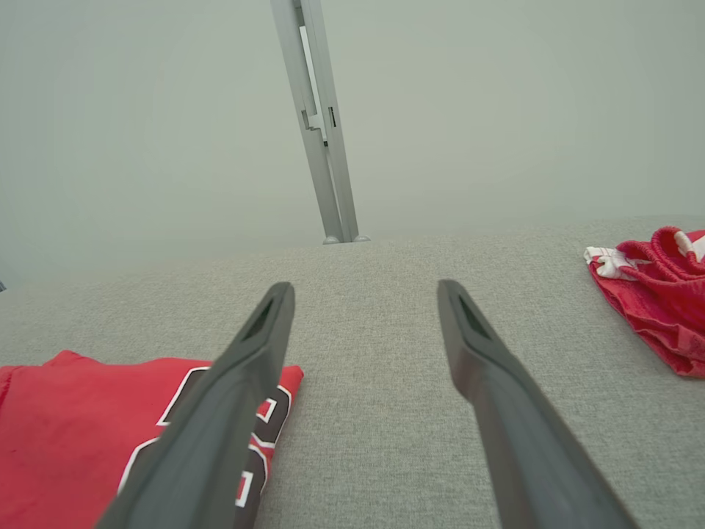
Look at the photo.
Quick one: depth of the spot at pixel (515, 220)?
28.5 inches.

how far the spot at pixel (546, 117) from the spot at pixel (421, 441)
24.6 inches.

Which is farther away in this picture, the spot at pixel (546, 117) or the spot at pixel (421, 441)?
The spot at pixel (546, 117).

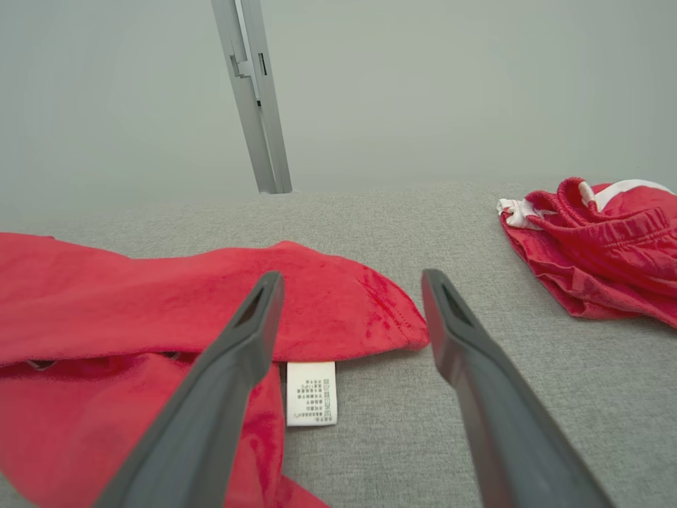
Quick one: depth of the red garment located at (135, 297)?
7.6 inches.

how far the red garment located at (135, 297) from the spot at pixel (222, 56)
22.6 inches.

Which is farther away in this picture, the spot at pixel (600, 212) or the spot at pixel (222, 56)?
The spot at pixel (222, 56).

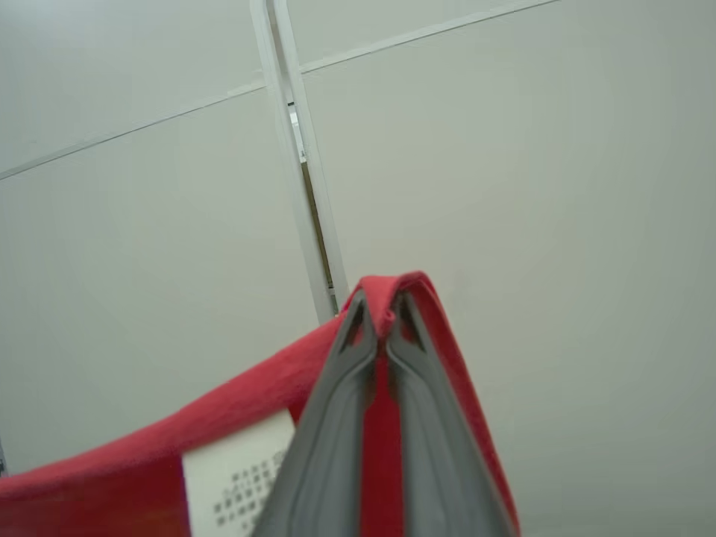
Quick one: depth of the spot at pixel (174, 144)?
35.1 inches.

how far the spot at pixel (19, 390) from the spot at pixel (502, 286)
49.2 inches.

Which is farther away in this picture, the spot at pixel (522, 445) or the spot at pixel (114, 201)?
The spot at pixel (114, 201).

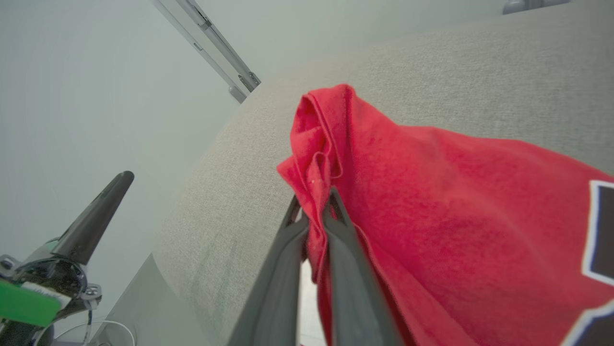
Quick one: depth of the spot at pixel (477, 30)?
11.1 inches.

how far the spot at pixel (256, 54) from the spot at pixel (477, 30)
35.3 inches.

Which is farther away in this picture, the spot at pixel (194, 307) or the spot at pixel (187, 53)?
The spot at pixel (187, 53).

